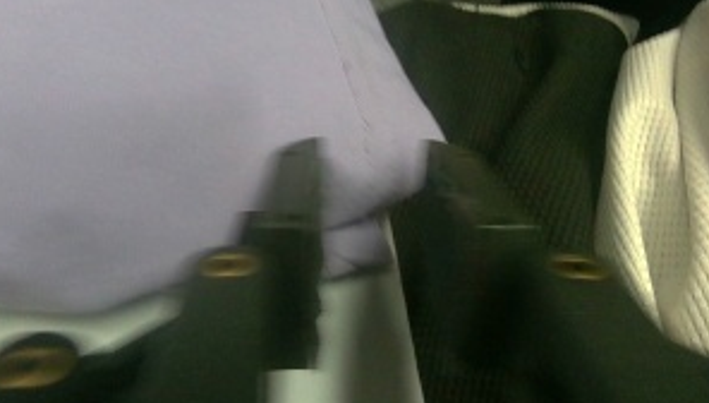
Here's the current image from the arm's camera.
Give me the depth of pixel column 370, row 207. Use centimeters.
11.8 centimeters.
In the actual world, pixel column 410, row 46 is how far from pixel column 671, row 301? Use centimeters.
12.7 centimeters.
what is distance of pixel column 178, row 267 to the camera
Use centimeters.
10.2 centimeters.
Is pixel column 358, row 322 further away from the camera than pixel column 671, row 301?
No.
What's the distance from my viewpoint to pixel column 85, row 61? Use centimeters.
12.7 centimeters.
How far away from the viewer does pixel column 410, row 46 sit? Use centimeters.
20.8 centimeters.
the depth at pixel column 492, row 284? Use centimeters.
7.9 centimeters.
